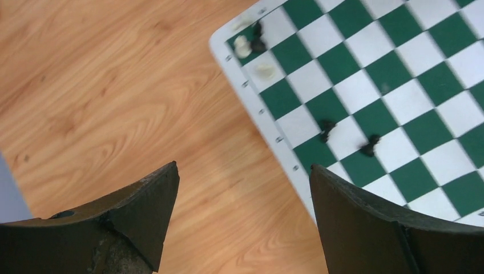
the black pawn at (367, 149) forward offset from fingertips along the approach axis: 7.5 cm
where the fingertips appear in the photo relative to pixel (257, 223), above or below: above
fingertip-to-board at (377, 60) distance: 21.0 cm
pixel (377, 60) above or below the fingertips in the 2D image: above
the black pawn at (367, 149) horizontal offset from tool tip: 12.9 cm to the right
